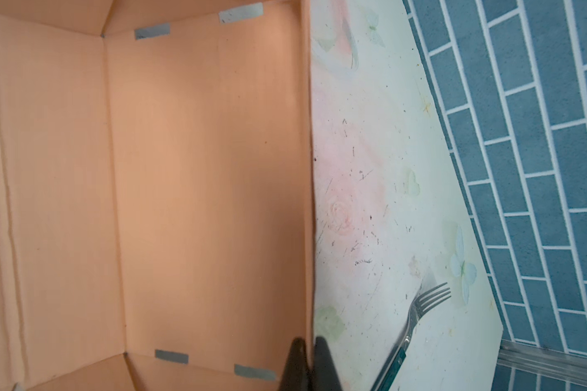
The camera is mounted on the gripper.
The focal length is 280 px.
Does the box @ (107, 157) need to be pushed right or left to be horizontally centred in the photo?
=> right
Which sideways direction should the gripper take to stay clear of the fork @ (429, 299)?
=> left
Which way in the image, up or down, should the robot move the fork @ (429, 299) to put it at the box @ (107, 157)?
=> up
The box @ (107, 157) doesn't move, so does the fork @ (429, 299) have to travel farther from the camera or closer to the camera to get to it?
=> closer
